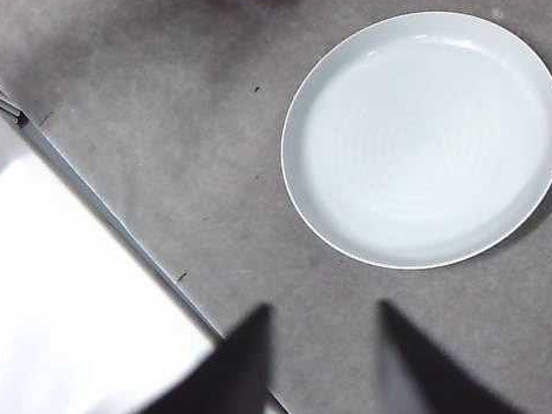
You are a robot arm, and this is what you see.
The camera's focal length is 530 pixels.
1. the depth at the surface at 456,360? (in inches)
~12.1 in
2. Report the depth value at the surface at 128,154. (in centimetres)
~45.8 cm
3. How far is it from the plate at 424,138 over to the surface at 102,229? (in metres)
~0.265 m
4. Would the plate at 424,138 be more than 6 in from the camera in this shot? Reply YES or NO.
YES
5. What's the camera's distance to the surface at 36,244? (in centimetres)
~46.3 cm
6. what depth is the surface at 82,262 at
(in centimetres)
~43.9 cm
